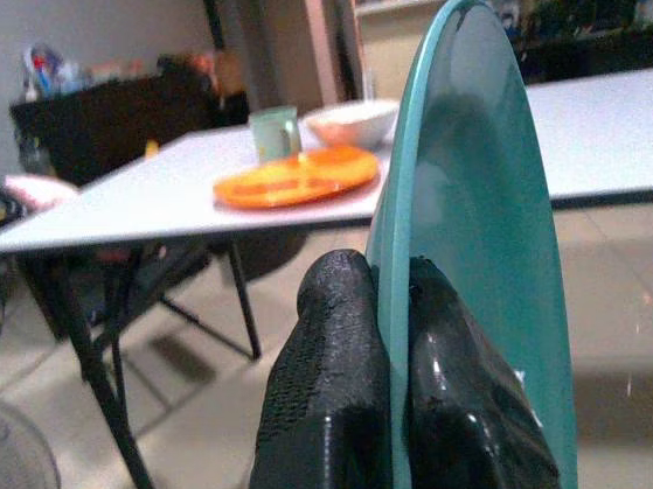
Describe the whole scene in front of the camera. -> A dark gripper holds a teal plate edge-on in the foreground. Behind it is a white table with dark legs, on which an orange plate, a green mug and a pale bowl are sitting. The background is blurry, with a dark piece of furniture covered in assorted items on the left and a light tiled floor below.
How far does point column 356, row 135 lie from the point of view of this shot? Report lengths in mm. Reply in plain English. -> I'd say 723mm.
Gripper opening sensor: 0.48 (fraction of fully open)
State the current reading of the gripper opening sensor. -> The gripper opening sensor reads 0.48 of fully open.
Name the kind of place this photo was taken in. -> Indoors, in a room with a tiled floor.
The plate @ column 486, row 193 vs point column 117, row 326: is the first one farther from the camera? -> no
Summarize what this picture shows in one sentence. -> A gripper holds a teal plate upright near a white table with an orange plate, a green mug and a pale bowl on it.
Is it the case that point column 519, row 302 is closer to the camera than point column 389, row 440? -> no
